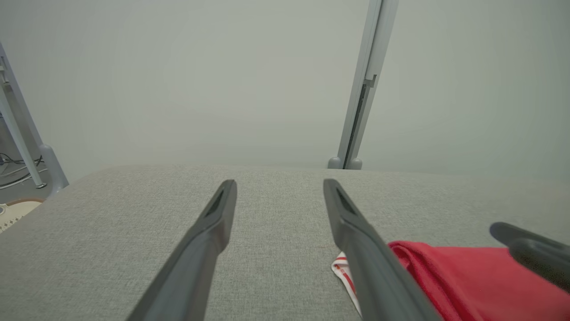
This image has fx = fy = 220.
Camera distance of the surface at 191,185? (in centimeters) Approximately 33.2 centimeters
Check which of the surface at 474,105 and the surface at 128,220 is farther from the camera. The surface at 474,105
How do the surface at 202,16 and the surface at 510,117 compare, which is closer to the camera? The surface at 202,16
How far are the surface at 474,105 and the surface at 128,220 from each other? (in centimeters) Approximately 91.5 centimeters
